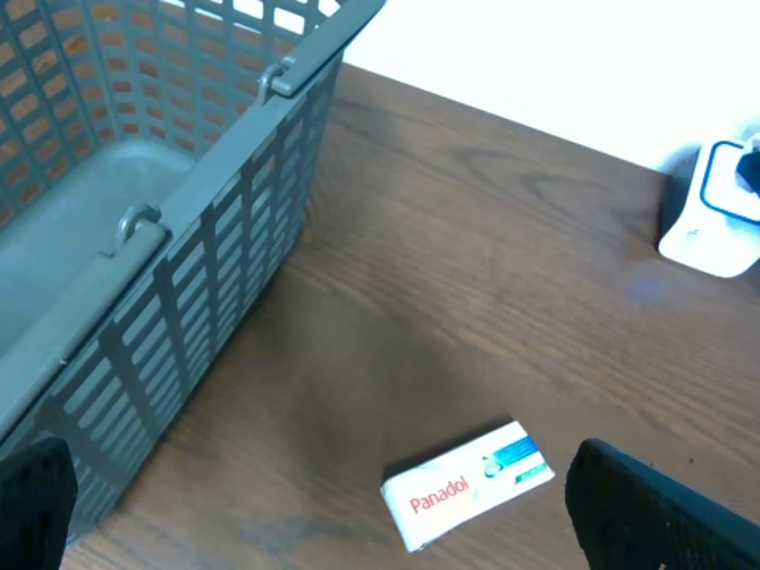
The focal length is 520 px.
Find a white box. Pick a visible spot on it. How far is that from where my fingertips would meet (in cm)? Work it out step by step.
Where the fingertips would meet: at (315, 467), depth: about 9.5 cm
White box: at (491, 469), depth: about 39.7 cm
Ahead = object depth - fingertip depth = 39.7 - 9.5 = 30.2 cm
Right of the fingertips: about 13.4 cm
Down from the fingertips: about 10.9 cm
Distance = sqrt(ahead^2 + right^2 + down^2) = sqrt(30.2^2 + 13.4^2 + 10.9^2) = 34.8 cm
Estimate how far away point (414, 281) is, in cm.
51.8
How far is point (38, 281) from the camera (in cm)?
44.9
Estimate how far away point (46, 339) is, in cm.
14.9
